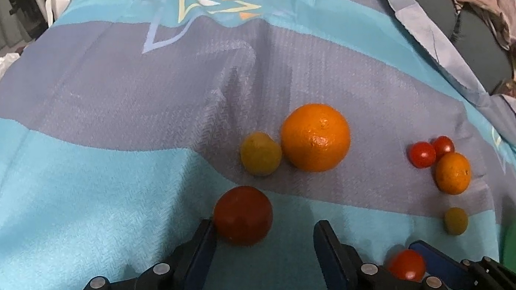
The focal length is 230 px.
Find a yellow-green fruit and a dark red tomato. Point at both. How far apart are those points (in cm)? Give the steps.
Yellow-green fruit: at (260, 153), depth: about 13.6 cm
Dark red tomato: at (243, 215), depth: about 10.9 cm
Gap in the image plane: about 3.3 cm
Depth gap = 13.6 - 10.9 = 2.7 cm
Total distance = sqrt(gap in the image plane^2 + depth gap^2) = sqrt(3.3^2 + 2.7^2) = 4.3 cm
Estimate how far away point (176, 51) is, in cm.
19.1
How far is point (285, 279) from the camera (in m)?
0.122
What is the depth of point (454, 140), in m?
0.210
